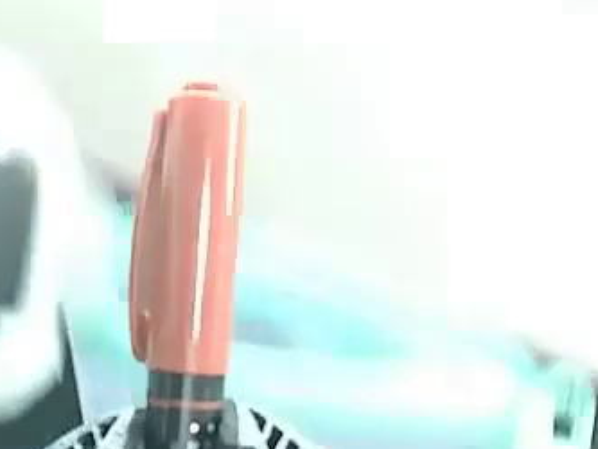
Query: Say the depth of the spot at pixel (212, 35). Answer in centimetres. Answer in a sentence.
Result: The depth of the spot at pixel (212, 35) is 46.2 cm.
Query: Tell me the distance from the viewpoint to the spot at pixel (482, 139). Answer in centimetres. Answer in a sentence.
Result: The spot at pixel (482, 139) appears at a camera distance of 41.9 cm.
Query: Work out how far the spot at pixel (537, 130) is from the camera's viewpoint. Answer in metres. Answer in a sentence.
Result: From where the picture was taken, the spot at pixel (537, 130) is about 0.401 m away.
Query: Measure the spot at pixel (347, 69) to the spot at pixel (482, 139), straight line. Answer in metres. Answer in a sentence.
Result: The straight-line distance between the spot at pixel (347, 69) and the spot at pixel (482, 139) is 0.076 m.
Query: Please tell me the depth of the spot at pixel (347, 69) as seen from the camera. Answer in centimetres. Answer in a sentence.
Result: The camera sees the spot at pixel (347, 69) at a depth of 43.1 cm.
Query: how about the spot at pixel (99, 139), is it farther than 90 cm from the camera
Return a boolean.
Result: False
